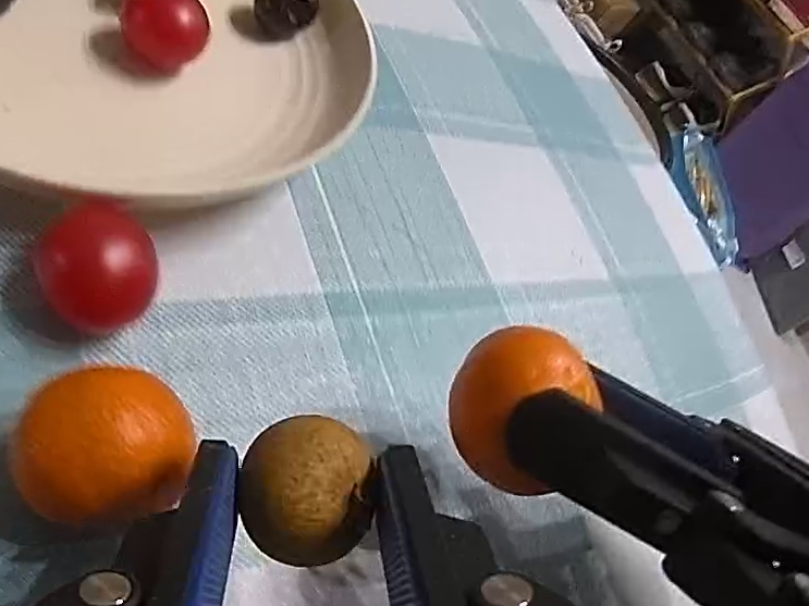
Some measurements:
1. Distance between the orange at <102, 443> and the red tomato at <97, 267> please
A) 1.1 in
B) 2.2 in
B
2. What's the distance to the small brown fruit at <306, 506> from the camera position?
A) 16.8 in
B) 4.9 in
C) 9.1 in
B
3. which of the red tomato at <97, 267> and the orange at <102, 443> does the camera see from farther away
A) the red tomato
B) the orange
A
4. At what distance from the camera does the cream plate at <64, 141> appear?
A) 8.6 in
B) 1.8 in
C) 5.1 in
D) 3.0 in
A
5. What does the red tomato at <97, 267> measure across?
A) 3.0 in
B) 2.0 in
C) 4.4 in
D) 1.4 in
D
